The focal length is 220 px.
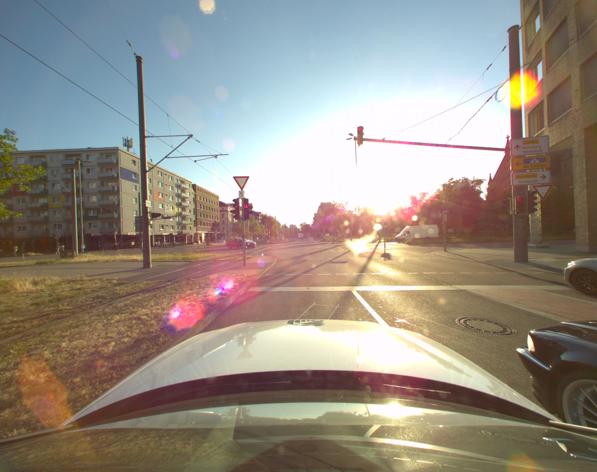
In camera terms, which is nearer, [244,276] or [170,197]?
[244,276]

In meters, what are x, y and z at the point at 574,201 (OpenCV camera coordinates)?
(15.82, -1.90, 13.00)

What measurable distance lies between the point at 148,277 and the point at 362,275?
8742mm

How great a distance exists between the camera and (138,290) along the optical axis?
704 centimetres

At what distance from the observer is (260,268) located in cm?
1045

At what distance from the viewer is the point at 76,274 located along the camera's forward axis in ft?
33.4

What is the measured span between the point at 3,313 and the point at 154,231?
196 feet

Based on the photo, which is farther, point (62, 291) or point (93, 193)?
point (93, 193)

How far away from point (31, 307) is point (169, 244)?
5524 cm

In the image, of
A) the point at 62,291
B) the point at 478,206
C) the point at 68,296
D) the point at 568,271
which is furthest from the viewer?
the point at 478,206

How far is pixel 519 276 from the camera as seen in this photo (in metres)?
8.00

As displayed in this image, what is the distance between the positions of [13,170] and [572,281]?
16.6 metres

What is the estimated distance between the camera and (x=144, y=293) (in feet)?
21.6

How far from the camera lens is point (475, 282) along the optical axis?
22.7ft

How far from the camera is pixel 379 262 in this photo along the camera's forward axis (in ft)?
40.5

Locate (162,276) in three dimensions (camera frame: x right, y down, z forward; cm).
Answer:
(-581, 171, 926)

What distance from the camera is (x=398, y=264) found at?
11311 millimetres

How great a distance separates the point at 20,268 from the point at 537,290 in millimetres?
24385

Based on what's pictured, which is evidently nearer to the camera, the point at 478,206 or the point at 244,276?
the point at 244,276

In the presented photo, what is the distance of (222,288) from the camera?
631cm

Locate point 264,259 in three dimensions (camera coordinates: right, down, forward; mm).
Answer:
(-2538, 1615, 14681)

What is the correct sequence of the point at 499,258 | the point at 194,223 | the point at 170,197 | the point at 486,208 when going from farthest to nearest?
the point at 194,223 > the point at 170,197 > the point at 486,208 > the point at 499,258

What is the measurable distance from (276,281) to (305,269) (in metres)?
2.63
